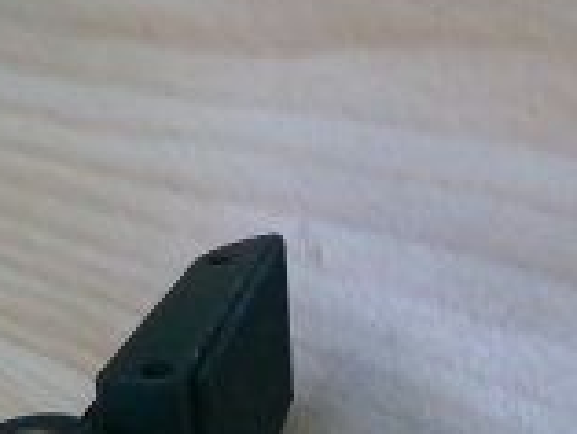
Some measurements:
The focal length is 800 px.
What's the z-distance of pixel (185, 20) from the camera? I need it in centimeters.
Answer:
16 cm
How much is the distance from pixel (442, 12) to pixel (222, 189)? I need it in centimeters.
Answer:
5 cm
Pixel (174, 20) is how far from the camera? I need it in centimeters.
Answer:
16 cm
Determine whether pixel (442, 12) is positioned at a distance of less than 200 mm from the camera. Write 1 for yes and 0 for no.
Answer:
1
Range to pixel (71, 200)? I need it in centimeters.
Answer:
14 cm
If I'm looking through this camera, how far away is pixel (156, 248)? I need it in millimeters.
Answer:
129 mm
